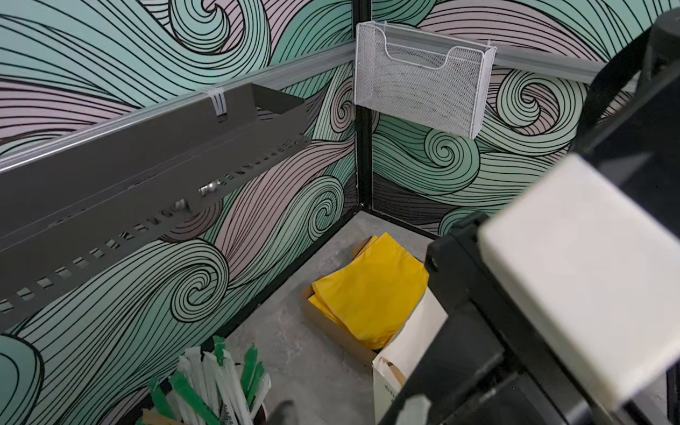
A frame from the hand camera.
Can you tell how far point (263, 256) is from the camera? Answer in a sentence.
Point (263, 256) has a depth from the camera of 79.9 centimeters.
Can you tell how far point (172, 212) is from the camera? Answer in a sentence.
Point (172, 212) has a depth from the camera of 42.7 centimeters.
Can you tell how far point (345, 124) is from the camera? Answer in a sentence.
Point (345, 124) has a depth from the camera of 88.1 centimeters.
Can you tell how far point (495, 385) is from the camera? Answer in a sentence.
Point (495, 385) has a depth from the camera of 11.2 centimeters.
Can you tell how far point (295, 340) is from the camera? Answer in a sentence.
Point (295, 340) has a depth from the camera of 68.8 centimeters.
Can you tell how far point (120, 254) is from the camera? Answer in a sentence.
Point (120, 254) has a depth from the camera of 39.1 centimeters.
